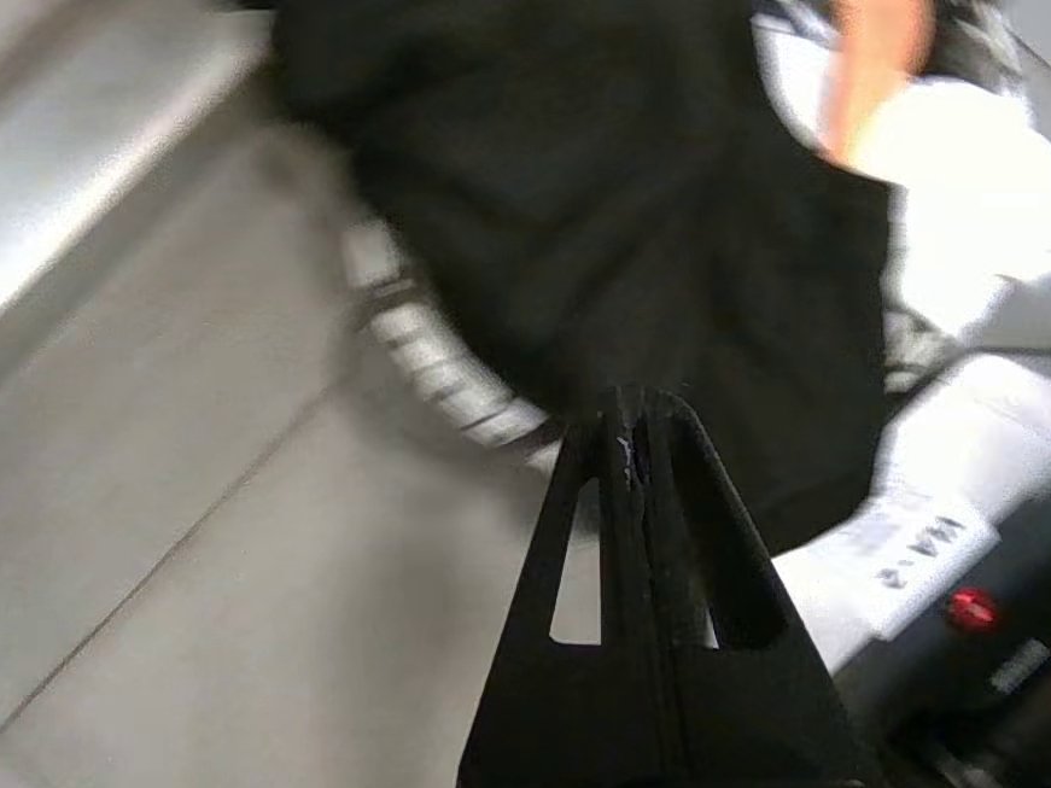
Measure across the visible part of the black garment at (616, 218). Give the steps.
Physical size ≈ 21.3 cm
Edge pixels: (462, 334), (769, 105)
Size in the image = √((769 - 462)² + (334 - 105)²) = 383 px
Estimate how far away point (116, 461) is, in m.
0.769
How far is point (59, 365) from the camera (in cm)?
74.7
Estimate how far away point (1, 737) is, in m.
0.767
